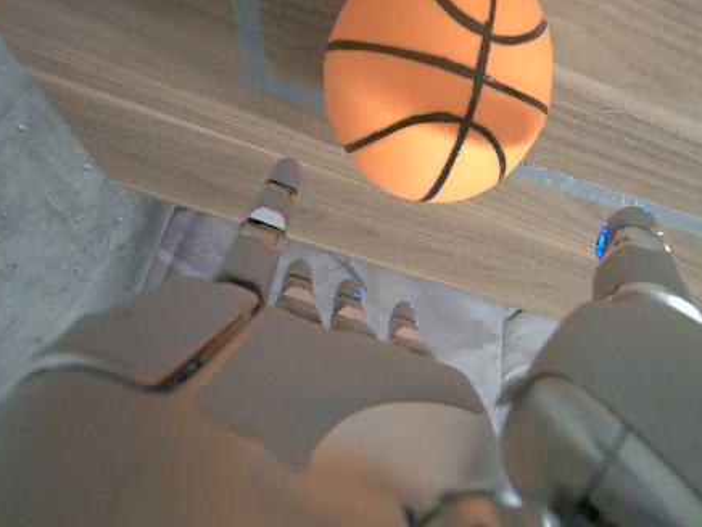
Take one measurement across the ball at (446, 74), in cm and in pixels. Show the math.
Physical size ≈ 10.1 cm
Edge pixels: (322, 74), (551, 74)
Size in the image = 551 - 322 = 229 px
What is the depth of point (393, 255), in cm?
48.4
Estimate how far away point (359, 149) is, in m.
0.17
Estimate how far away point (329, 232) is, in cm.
47.0
